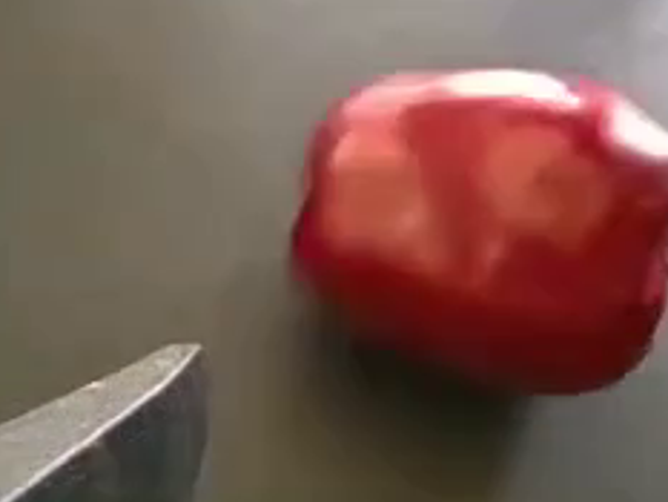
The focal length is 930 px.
Input: Check the photo: how much farther is the spot at pixel x=4, y=156 than the spot at pixel x=336, y=242?
Output: 50 mm.
Input: Which has more distance from the camera: the spot at pixel x=53, y=451 or the spot at pixel x=623, y=205?
Output: The spot at pixel x=623, y=205.
Input: what is distance of the spot at pixel x=457, y=463 to the camera
Output: 204 mm.
Input: Looking at this photo, what's the depth of the spot at pixel x=24, y=262?
Output: 217 mm.
Input: Find the depth of the spot at pixel x=474, y=265.
Output: 174 mm.
Input: Next, the distance between the spot at pixel x=623, y=205 and the spot at pixel x=53, y=451.
Output: 124 mm.
Input: How much is the distance from the spot at pixel x=24, y=262 to the spot at pixel x=336, y=242?
Output: 77 mm.
